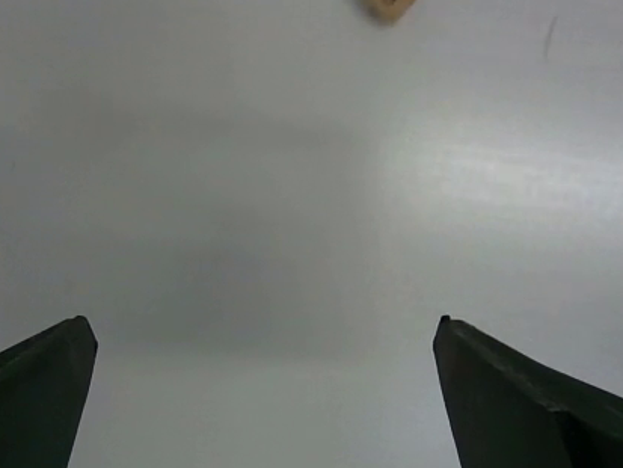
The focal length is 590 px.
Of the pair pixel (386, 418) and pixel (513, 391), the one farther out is pixel (386, 418).
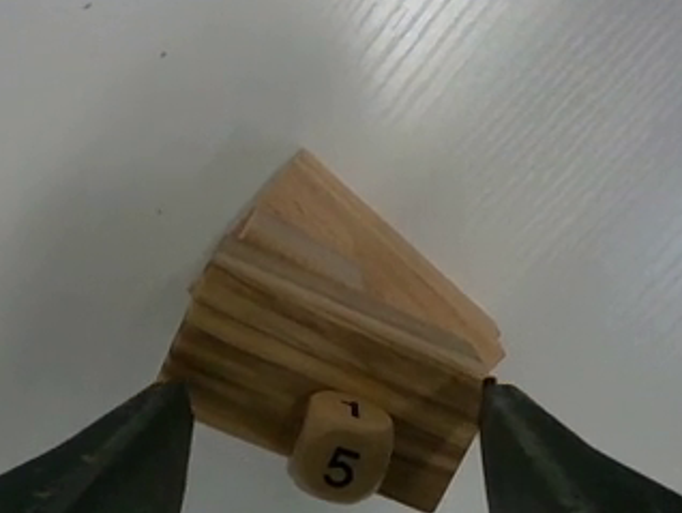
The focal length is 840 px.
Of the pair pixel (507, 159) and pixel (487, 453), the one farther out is pixel (507, 159).
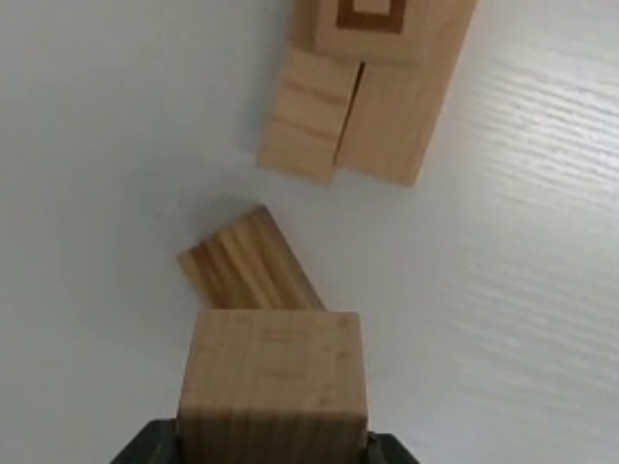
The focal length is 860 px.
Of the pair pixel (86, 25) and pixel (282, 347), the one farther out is pixel (86, 25).
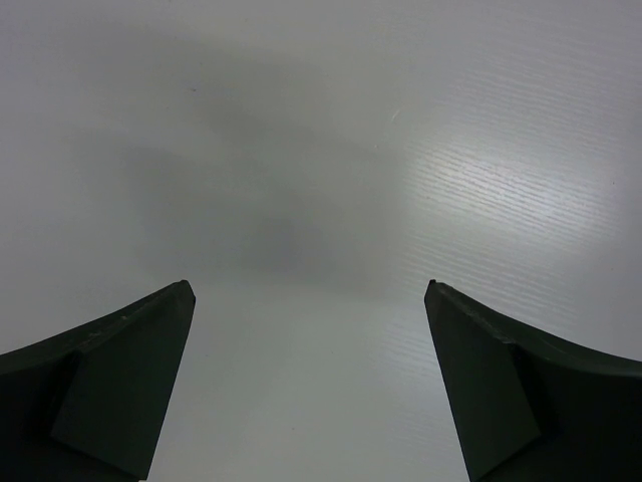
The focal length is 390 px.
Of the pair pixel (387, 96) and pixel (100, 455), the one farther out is pixel (387, 96).
